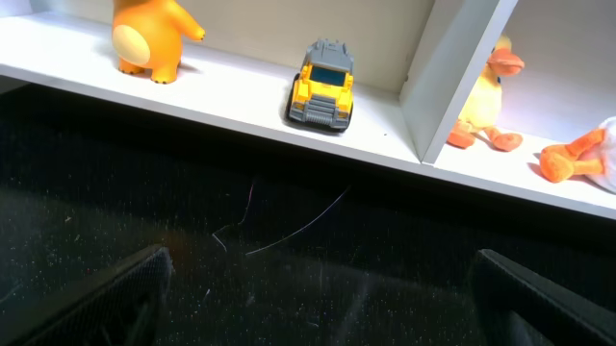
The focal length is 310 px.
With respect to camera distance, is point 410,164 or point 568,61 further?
point 568,61

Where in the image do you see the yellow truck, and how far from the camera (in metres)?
(322, 85), 0.291 metres

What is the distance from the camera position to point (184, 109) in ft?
0.976

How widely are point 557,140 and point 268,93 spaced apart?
0.409 metres

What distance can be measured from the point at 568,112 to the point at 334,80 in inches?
13.77

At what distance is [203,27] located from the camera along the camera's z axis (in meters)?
0.442

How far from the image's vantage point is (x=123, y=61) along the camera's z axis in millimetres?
325

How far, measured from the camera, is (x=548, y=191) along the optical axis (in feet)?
0.992

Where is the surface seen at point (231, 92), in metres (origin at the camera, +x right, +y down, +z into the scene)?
(-0.077, -0.090, 0.345)

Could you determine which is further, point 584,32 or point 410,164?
point 584,32

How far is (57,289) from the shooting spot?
0.225m

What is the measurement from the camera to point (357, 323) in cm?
24.9

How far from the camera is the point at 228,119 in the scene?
298mm

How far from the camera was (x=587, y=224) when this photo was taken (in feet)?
1.445

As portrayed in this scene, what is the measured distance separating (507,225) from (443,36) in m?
0.254

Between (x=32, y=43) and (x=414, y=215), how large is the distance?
483 mm

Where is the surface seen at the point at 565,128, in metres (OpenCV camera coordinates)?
(0.365, -0.063, 0.427)

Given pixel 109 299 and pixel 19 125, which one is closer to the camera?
pixel 109 299
